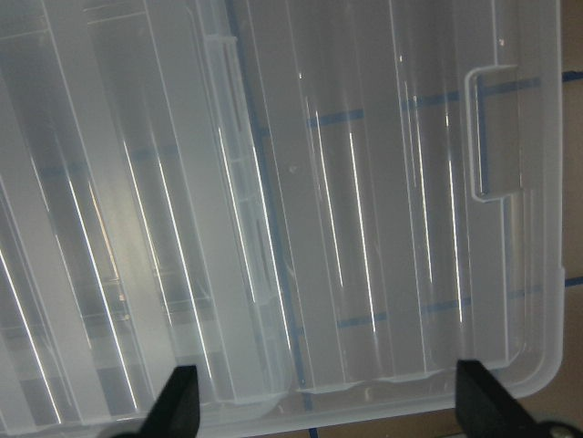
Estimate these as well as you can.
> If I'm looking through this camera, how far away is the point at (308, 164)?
Around 28.2 centimeters.
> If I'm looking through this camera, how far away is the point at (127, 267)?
Around 30.2 centimeters.
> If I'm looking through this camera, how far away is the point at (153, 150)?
Around 28.0 centimeters.
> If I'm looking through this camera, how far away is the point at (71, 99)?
Around 27.1 centimeters.
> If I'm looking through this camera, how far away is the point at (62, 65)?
Around 26.6 centimeters.
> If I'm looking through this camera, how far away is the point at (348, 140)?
Around 27.8 centimeters.
